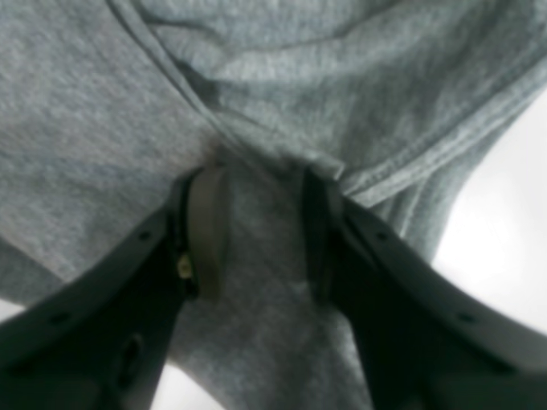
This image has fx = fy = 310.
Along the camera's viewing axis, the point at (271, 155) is 10.8 centimeters out.
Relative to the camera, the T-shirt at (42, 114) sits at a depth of 11.3 centimeters.
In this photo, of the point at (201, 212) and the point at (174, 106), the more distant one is the point at (174, 106).
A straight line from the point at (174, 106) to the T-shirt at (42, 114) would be 5.1 centimeters long.
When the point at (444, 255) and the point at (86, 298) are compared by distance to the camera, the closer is the point at (86, 298).
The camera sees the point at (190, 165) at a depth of 11.2 centimeters.
